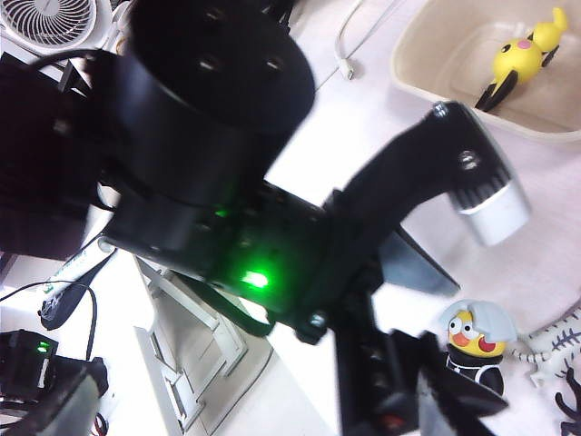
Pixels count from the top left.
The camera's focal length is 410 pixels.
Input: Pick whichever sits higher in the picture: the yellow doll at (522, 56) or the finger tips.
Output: The yellow doll at (522, 56).
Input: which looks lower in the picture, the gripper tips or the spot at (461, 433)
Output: The spot at (461, 433).
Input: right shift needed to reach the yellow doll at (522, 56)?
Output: Yes.
